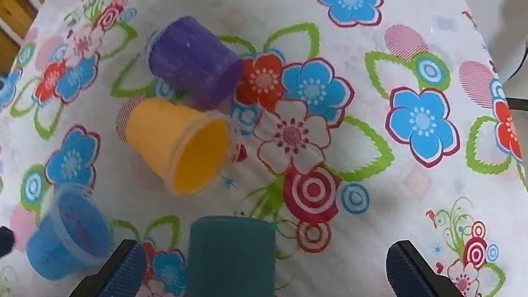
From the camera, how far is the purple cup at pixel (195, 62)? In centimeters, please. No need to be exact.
25
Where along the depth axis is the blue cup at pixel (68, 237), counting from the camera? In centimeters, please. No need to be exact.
20
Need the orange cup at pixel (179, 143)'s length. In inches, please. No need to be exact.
4
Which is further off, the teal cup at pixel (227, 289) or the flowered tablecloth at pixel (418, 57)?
flowered tablecloth
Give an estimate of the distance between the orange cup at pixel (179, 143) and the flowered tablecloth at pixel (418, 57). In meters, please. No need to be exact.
0.26
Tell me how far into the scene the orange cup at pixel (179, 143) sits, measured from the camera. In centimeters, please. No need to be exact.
21
